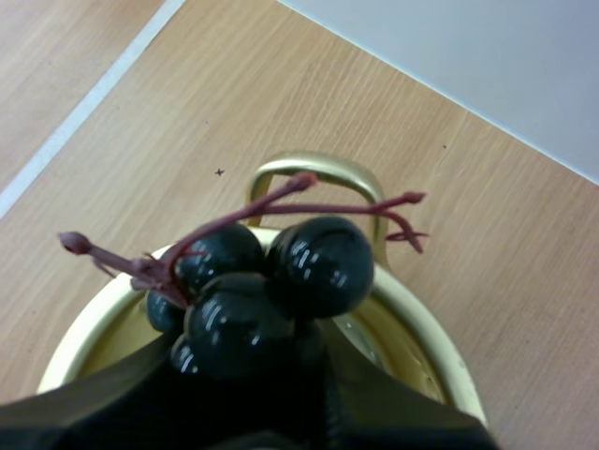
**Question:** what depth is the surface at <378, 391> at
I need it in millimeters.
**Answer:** 66

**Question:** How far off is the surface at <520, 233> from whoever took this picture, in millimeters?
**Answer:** 198

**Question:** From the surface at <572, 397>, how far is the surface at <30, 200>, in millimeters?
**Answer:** 332

